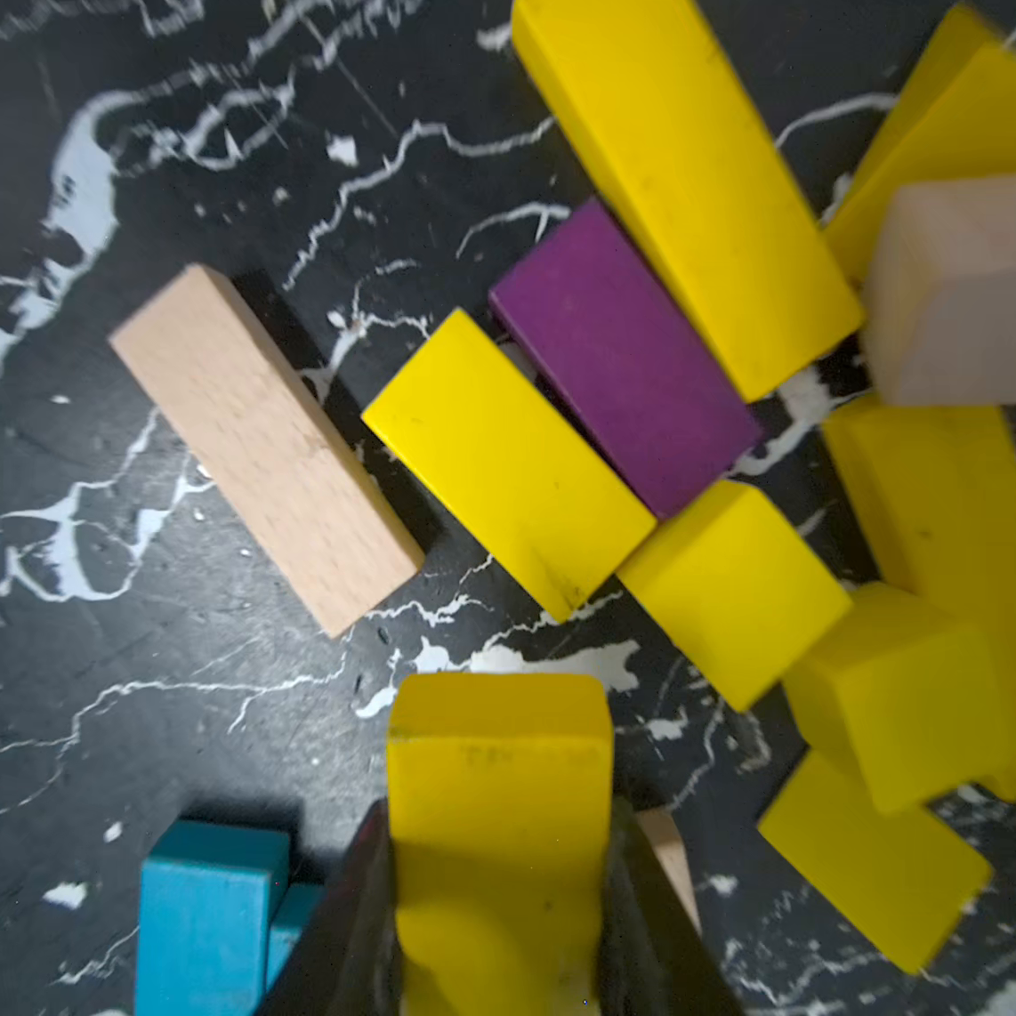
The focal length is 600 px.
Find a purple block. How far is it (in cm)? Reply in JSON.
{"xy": [619, 355], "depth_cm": 12.3}
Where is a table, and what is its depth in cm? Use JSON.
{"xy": [46, 735], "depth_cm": 14.3}
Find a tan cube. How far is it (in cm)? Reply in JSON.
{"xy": [988, 290], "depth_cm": 10.1}
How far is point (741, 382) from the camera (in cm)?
12.3
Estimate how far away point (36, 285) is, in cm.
13.2
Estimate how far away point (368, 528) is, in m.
0.125
